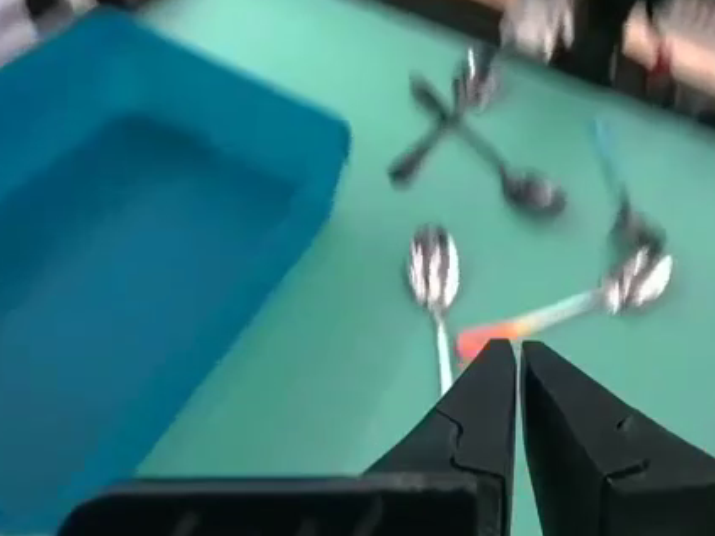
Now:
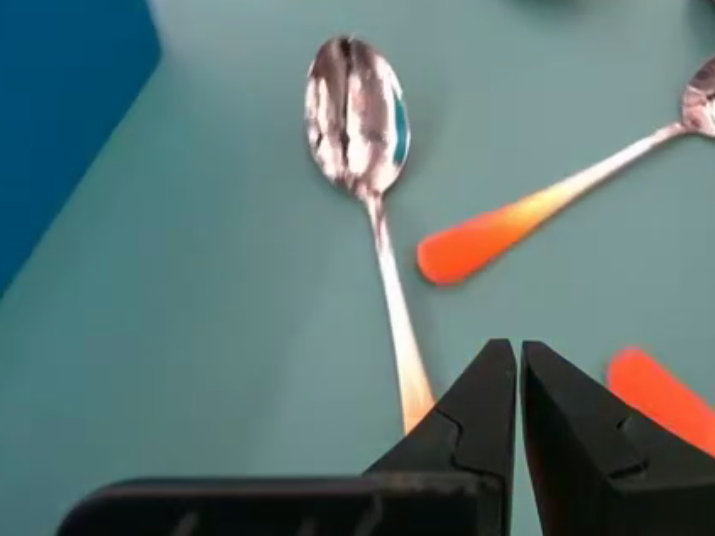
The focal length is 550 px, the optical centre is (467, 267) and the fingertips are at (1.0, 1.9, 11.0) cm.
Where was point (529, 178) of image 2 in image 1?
[520, 310]
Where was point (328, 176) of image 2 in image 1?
[416, 292]
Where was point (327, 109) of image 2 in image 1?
[420, 257]
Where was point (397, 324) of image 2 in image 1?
[444, 379]
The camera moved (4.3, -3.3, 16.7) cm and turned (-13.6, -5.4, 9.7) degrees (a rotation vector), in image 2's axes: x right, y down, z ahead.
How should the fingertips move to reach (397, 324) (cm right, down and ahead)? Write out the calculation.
Match in image 1: (444, 379)
Lens distortion: small
Without the rotation = (444, 379) rotated by (13.6, 5.4, -9.7) degrees = (504, 245)
Parallax in x = 504 − 397 = 107 px
Pixels from centre = 504 − 467 = 37 px
Depth = (focal length × move right − pixels from centre × move ahead) ÷ parallax = (550 × 4.3 − 37 × 16.7) ÷ 107 = (2365 − 617.9) ÷ 107 = 1747.1 ÷ 107 = 16.3 cm
Right of the camera = (x − centre x) × depth ÷ focal length = (397 − 467) × 16.3 ÷ 550 = -2.1 cm
Down from the camera = (y − centre y) × depth ÷ focal length = (324 − 267) × 16.3 ÷ 550 = 1.7 cm
Offset = (right, down, depth) − fingertips = (-2.1, 1.7, 16.3) − (1.0, 1.9, 11.0) = (-3.1, -0.2, 5.3) cm
Between the fingers? no
